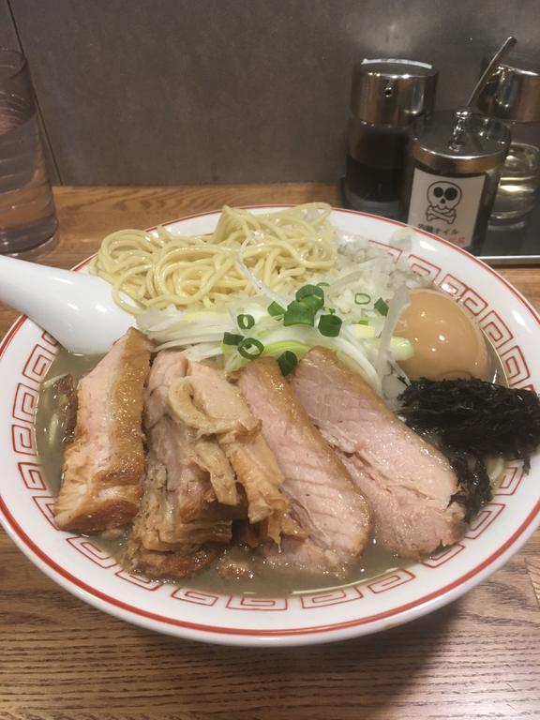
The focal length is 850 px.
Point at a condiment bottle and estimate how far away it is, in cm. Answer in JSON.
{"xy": [383, 130], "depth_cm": 62.2}
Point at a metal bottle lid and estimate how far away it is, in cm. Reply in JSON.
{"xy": [459, 142], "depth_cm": 57.7}
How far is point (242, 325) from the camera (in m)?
0.50
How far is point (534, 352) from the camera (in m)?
0.50
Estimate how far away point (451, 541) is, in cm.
43.0
